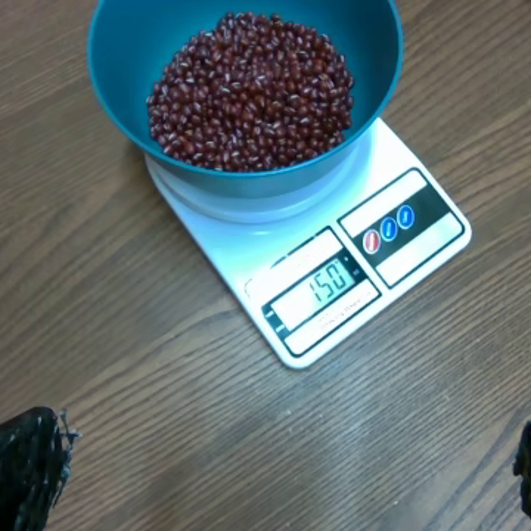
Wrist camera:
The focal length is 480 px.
Seen from my wrist camera, is the smooth blue plastic bowl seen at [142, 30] above or below my line, and how far? Just 74mm up.
Are the gripper fingertips closer than 100mm to the scale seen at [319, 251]? (yes/no) No
How far laterally do the gripper fingers have to travel to be aligned with the smooth blue plastic bowl? Close to 94mm to the left.
Would a 200mm advance of the TCP along its approach vector fall short of the smooth blue plastic bowl? (yes/no) Yes
